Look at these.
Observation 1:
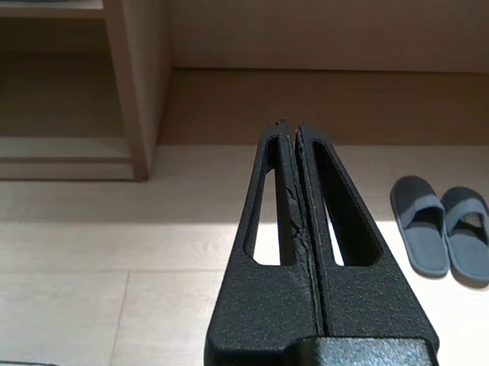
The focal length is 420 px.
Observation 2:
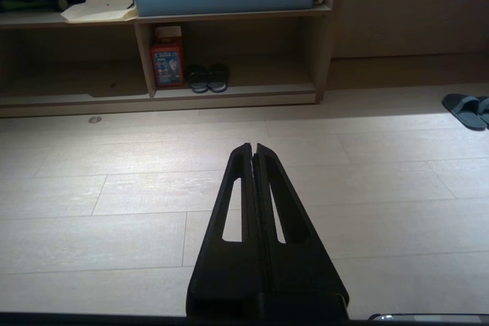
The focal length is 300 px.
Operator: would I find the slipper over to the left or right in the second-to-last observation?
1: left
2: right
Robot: 2
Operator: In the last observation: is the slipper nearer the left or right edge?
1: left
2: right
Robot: 2
